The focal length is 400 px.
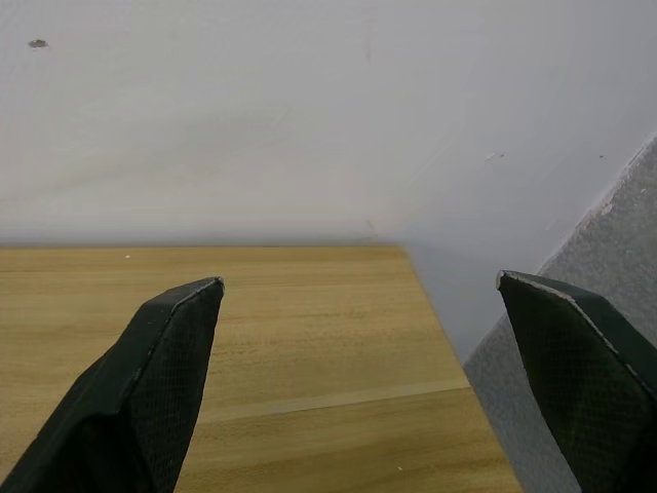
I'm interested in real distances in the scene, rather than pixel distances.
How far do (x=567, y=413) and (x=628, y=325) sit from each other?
0.065ft

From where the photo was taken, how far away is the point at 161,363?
67mm

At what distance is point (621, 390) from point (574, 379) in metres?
0.011

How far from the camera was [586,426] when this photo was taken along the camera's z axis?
0.069 metres

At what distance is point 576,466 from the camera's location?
0.227ft

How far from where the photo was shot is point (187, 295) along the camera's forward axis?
84 mm

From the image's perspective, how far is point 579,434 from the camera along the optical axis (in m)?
0.070

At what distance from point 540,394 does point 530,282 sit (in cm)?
2.3

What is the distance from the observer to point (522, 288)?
9.0 cm

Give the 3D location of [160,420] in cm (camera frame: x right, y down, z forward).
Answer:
(-2.8, 3.0, 6.7)

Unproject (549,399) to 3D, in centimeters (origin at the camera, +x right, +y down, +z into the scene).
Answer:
(4.4, 3.1, 7.9)

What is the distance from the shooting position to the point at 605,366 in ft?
0.212

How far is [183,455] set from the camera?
3.04 inches

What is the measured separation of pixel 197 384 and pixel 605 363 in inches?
3.02

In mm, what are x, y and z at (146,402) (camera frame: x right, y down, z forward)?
(-29, 25, 62)

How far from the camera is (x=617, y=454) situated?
0.062m
